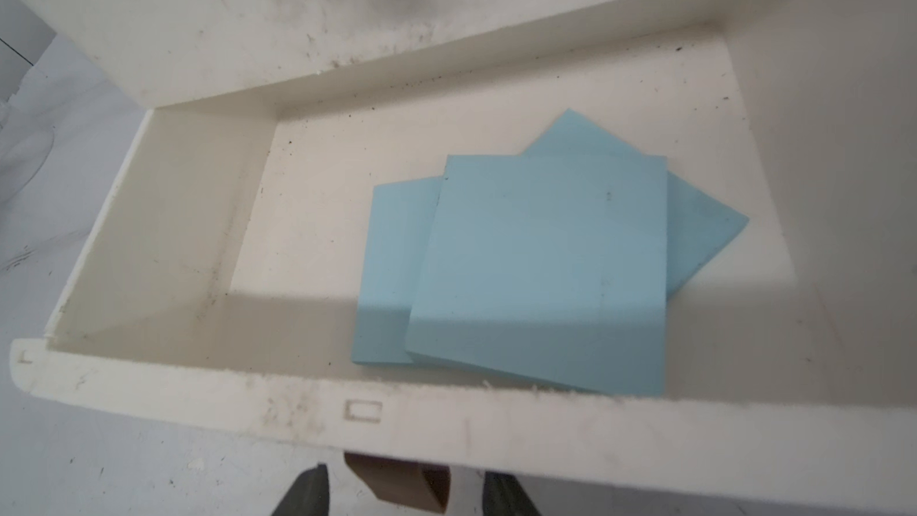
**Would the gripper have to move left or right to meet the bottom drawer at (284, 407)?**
Left

